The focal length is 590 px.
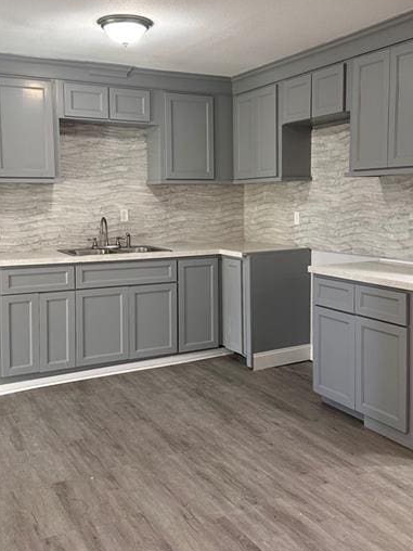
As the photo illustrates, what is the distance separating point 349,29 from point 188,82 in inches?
65.5

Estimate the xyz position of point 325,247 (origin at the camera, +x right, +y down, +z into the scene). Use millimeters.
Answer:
(944, -222, 4638)

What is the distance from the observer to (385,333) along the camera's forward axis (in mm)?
3241

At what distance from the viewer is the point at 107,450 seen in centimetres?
323

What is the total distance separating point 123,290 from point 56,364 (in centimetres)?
72

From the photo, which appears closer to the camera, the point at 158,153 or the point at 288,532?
the point at 288,532

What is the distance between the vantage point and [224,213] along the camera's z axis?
5.55 meters

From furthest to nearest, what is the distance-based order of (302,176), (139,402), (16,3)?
(302,176)
(139,402)
(16,3)

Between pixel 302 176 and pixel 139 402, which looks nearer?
pixel 139 402

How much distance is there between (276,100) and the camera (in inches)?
180

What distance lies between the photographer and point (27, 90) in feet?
14.0

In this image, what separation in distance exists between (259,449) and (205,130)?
2860 millimetres

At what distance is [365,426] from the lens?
137 inches

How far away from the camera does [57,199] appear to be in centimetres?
476

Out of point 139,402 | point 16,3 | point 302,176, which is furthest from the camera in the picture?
point 302,176

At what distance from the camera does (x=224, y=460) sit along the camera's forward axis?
3100mm

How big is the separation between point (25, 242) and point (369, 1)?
3058mm

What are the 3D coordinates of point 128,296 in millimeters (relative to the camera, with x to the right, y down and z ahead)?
(-594, 158, 4474)

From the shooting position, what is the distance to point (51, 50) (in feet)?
13.3

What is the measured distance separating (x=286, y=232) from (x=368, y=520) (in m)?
2.92

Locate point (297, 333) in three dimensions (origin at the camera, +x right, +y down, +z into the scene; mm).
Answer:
(734, 464, 4759)

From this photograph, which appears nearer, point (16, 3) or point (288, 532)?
point (288, 532)

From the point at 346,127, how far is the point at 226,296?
163 centimetres
